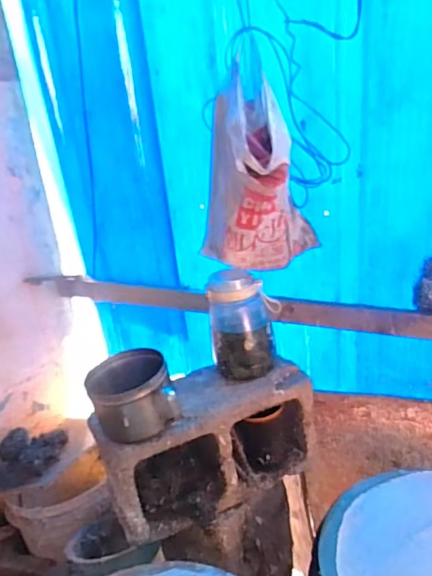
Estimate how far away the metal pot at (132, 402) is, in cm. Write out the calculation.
Edges: (117, 353), (147, 440)
Real size: about 14.6 cm
Size in pixels = sqrt((147 - 117)^2 + (440 - 353)^2) = 92 px
Focal length: about 520 px
Distance from the camera = focal length * real size / size in pixels = 520 * 14.6 / 92 = 82.5 cm
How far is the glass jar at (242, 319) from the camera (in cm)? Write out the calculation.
Edges: (238, 269), (252, 380)
Real size: about 20.6 cm
Size in pixels = sqrt((252 - 238)^2 + (380 - 269)^2) = 112 px
Distance from the camera = focal length * real size / size in pixels = 520 * 20.6 / 112 = 95.6 cm
